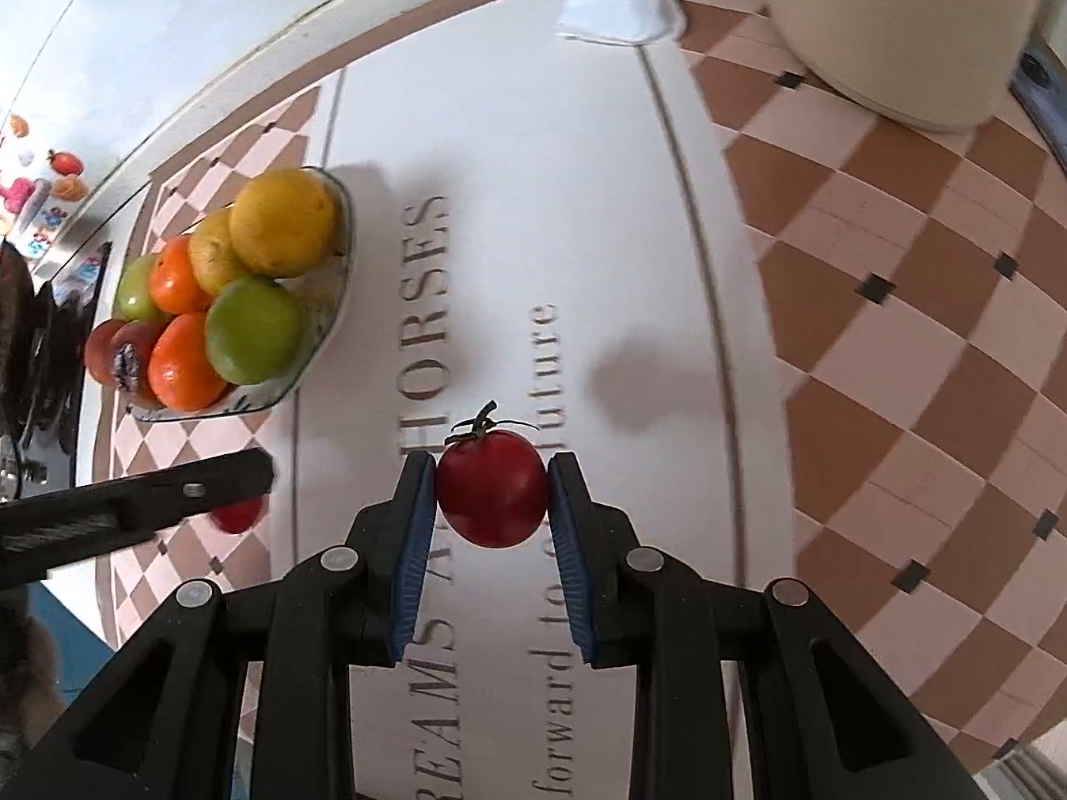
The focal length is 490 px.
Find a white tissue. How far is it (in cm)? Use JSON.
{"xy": [627, 9], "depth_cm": 23.0}
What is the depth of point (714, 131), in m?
0.20
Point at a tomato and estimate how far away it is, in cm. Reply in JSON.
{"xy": [491, 476], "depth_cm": 10.8}
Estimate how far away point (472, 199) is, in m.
0.25
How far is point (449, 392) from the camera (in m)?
0.23
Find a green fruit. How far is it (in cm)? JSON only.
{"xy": [253, 320], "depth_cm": 22.5}
